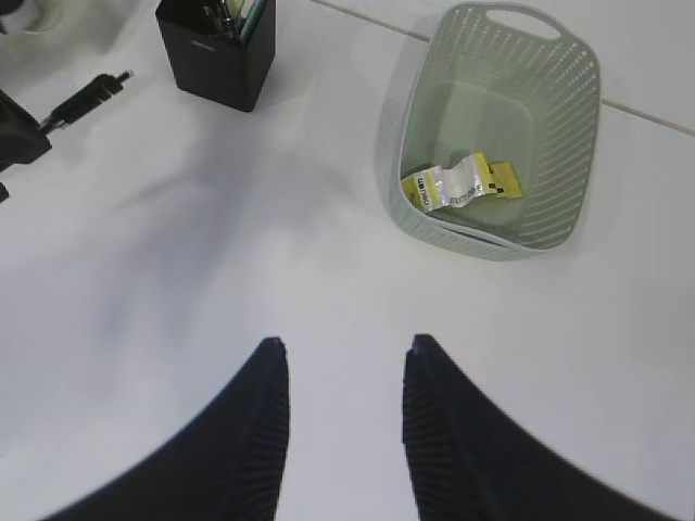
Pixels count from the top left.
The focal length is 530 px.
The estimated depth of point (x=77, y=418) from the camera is 422mm.
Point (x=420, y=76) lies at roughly 465mm from the camera.
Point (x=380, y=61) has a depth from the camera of 541mm.
